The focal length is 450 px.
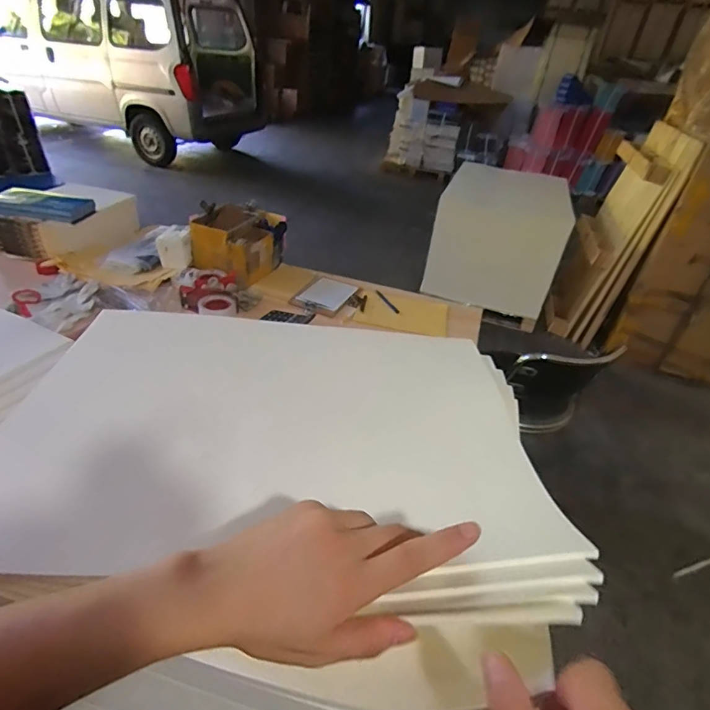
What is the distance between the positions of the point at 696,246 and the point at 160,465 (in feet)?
8.544

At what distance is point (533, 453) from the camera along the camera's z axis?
2.009 m

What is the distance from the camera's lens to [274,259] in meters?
1.433

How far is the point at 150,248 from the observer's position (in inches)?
54.16

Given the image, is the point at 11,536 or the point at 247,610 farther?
the point at 11,536

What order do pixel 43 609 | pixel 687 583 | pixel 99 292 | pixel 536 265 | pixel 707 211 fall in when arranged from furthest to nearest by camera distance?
pixel 536 265 > pixel 707 211 > pixel 687 583 > pixel 99 292 > pixel 43 609

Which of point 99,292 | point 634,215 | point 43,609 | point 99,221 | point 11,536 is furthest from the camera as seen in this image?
point 634,215

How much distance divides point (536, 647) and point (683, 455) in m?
2.268

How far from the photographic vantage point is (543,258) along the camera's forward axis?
2.622 metres

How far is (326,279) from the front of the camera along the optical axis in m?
1.433

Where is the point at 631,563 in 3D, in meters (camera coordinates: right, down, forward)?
(0.981, 0.741, 1.609)

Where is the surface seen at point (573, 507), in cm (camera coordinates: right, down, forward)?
(87.5, 60.9, 181.4)

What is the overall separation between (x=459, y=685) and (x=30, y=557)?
33.2 cm

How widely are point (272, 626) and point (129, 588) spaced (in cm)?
9.0

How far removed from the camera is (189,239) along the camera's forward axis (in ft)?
4.441

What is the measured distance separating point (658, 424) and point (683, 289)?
2.315ft

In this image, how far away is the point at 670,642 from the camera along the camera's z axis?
142.8 cm

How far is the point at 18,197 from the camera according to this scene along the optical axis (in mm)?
1300

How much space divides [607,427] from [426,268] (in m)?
1.344

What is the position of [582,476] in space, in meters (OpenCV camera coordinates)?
(0.954, 0.510, 1.897)

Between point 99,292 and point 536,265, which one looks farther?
point 536,265

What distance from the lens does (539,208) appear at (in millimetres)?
2562

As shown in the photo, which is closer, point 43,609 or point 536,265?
point 43,609
